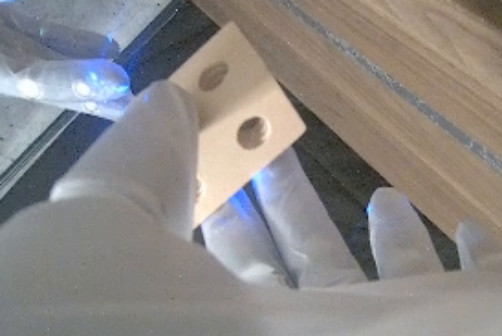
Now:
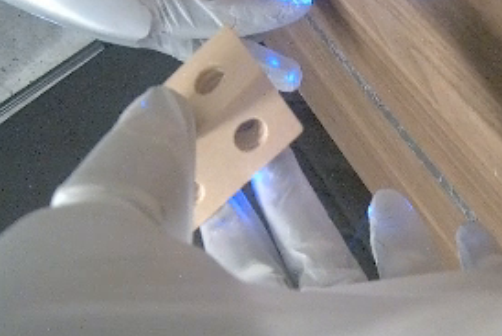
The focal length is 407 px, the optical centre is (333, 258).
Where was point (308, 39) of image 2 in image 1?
[302, 36]
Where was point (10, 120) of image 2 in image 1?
[16, 186]
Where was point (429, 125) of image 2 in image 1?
[454, 90]
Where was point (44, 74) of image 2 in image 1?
[41, 134]
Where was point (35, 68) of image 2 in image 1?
[31, 130]
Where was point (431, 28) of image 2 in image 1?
out of view
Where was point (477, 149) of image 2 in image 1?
out of view
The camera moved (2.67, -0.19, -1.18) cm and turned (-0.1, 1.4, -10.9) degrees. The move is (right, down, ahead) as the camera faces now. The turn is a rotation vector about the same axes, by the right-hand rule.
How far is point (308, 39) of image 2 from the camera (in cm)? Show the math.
Same point in image 1: (302, 36)
Lens distortion: small, but non-square pixels can throw off triangulation
Depth ≈ 47.3 cm
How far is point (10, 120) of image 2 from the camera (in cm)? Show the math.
Same point in image 1: (16, 186)
Lens distortion: small, but non-square pixels can throw off triangulation
Depth ≈ 88.0 cm
